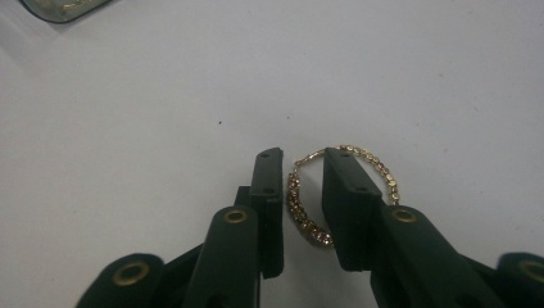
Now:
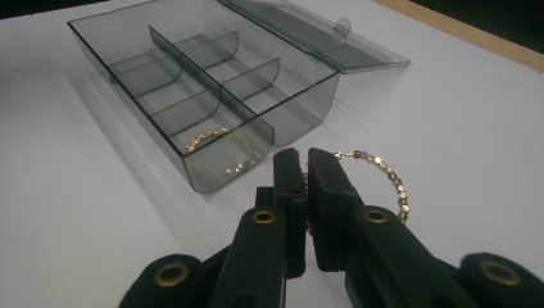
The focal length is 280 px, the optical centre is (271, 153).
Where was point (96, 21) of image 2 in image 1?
out of view
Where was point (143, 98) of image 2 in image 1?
out of view
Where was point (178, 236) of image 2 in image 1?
[26, 65]
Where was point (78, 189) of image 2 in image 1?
out of view
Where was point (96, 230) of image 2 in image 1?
out of view
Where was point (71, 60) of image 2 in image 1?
out of view
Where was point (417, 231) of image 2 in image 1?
[282, 32]
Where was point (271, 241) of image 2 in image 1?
on the gripper
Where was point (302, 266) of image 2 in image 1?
on the gripper
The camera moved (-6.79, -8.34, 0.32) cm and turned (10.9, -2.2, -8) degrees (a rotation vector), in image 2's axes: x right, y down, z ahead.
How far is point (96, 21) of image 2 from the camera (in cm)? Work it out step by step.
Same point in image 1: out of view, so can't triangulate
Estimated depth ≈ 23.5 cm
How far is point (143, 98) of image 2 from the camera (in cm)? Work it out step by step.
Same point in image 1: out of view, so can't triangulate
Estimated depth ≈ 23.4 cm
